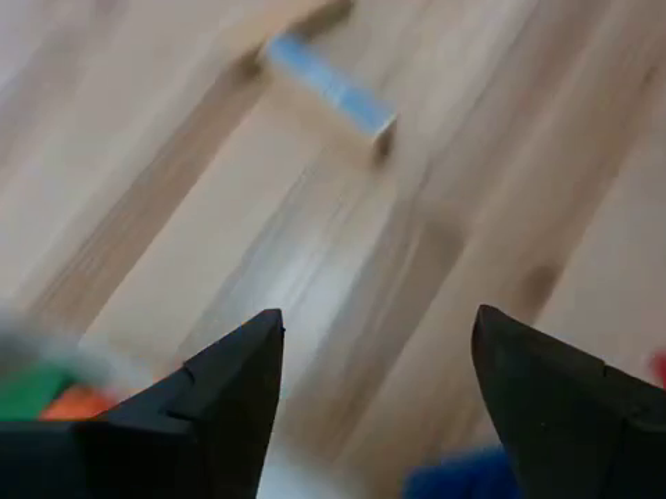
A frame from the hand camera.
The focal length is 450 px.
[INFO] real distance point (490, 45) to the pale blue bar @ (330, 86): 95 millimeters.
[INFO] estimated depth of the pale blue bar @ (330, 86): 209 millimeters.
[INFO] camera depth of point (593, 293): 202 millimeters.
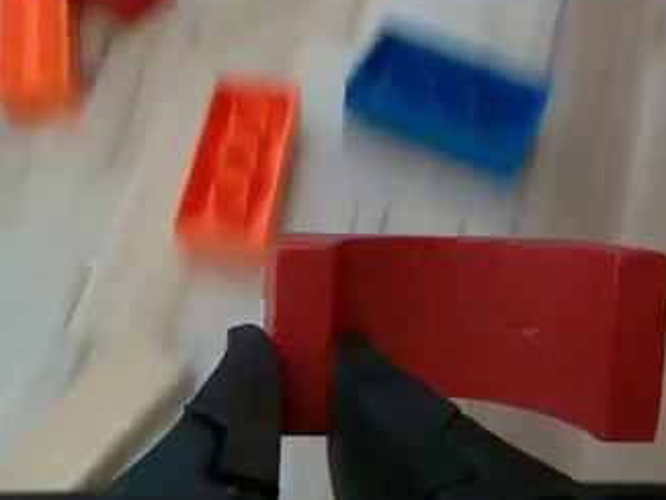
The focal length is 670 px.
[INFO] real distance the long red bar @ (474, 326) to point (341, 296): 22 millimeters.
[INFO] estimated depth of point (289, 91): 237 millimeters.
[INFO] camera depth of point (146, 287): 229 millimeters.
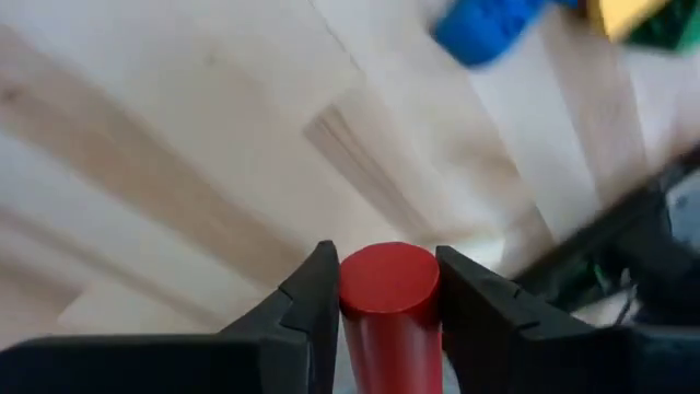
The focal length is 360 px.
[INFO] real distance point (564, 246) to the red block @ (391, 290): 256 millimeters.
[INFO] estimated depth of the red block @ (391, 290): 91 millimeters.
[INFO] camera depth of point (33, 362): 35 millimeters.
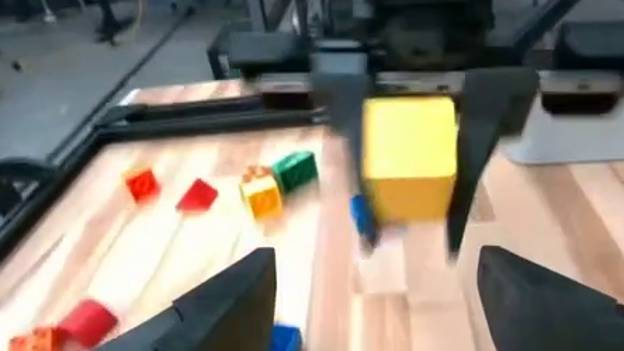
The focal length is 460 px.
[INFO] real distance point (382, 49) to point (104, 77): 4019 millimeters.
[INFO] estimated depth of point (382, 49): 215 millimeters.
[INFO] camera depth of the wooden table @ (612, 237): 371 millimeters.
